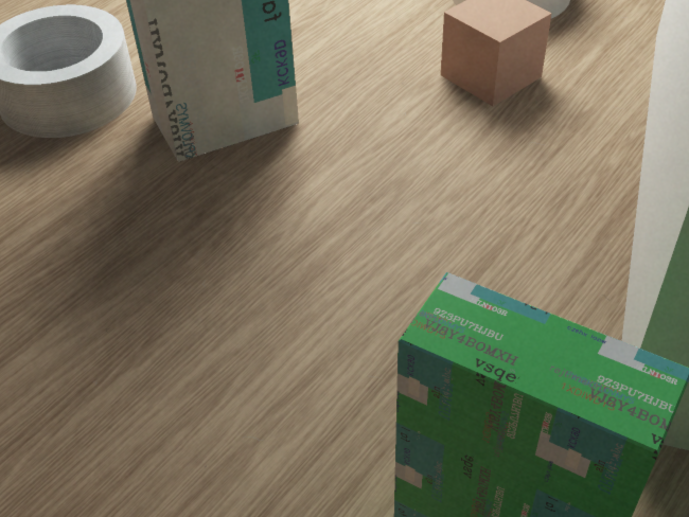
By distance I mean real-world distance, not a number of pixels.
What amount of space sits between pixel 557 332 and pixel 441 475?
3.30 inches

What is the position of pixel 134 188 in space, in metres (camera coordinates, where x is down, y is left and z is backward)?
(-0.049, 0.148, -0.631)

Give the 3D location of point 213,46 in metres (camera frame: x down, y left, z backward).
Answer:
(-0.141, 0.087, -0.599)

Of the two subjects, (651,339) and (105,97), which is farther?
(105,97)

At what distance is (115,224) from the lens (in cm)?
60.6

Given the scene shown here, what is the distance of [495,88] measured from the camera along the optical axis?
673 millimetres

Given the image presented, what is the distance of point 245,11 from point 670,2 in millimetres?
316

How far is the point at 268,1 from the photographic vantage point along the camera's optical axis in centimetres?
59.6

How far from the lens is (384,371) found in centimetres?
51.4

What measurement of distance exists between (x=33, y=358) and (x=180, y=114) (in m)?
0.20

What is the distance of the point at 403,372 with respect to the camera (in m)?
0.33

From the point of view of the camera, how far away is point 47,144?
2.190 feet

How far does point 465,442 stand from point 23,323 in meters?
0.32

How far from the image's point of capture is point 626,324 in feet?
1.68

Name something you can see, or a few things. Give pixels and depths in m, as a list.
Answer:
- box [520,443]: 0.315 m
- cube [494,45]: 0.649 m

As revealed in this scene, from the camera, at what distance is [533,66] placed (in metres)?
0.69
